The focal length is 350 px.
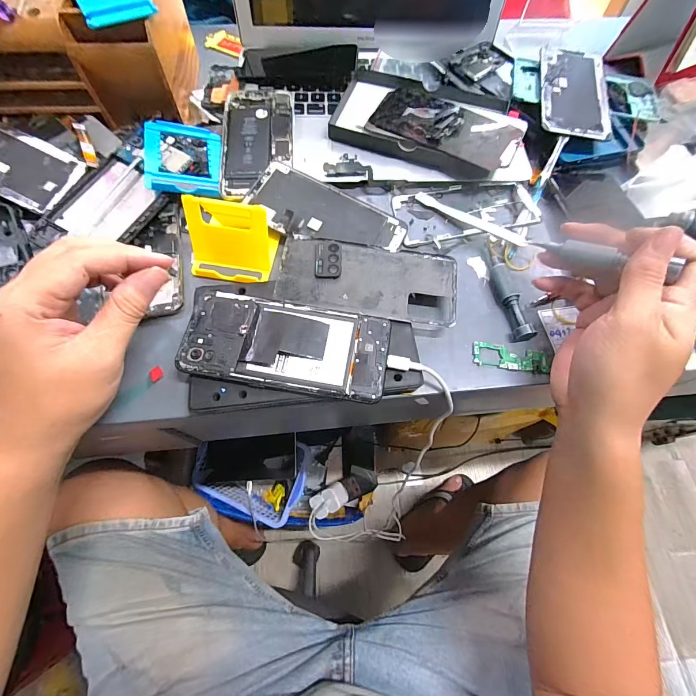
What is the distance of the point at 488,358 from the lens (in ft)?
0.977

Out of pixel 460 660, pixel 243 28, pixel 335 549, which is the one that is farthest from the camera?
pixel 335 549

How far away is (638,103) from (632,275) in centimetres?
32.6

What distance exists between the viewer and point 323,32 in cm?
43.6

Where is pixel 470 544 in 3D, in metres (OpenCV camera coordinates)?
(0.173, 0.279, 0.492)

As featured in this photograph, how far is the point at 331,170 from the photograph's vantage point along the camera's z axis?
14.18 inches

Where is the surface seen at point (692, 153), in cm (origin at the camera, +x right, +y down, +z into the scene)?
(37.3, -21.1, 37.7)

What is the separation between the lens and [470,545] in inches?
19.31

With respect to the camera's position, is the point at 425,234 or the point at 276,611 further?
the point at 276,611

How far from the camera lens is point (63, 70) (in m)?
0.345

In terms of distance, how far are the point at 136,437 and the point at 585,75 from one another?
78.0 cm

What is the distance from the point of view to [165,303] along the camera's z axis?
30.6 centimetres

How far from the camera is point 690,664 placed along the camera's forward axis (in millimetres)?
795

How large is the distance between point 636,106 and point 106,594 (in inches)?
31.98

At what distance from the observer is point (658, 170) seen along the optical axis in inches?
14.64

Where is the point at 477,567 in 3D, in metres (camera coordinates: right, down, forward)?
(0.169, 0.286, 0.453)

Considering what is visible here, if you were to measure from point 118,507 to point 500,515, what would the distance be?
0.503 meters

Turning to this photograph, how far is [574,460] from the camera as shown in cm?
26.6

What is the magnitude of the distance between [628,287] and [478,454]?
0.855 metres

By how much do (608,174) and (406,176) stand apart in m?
0.238

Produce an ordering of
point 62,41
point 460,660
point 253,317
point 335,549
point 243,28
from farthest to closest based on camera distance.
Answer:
point 335,549
point 243,28
point 460,660
point 62,41
point 253,317

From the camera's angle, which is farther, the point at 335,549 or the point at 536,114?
the point at 335,549

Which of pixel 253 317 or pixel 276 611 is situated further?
pixel 276 611
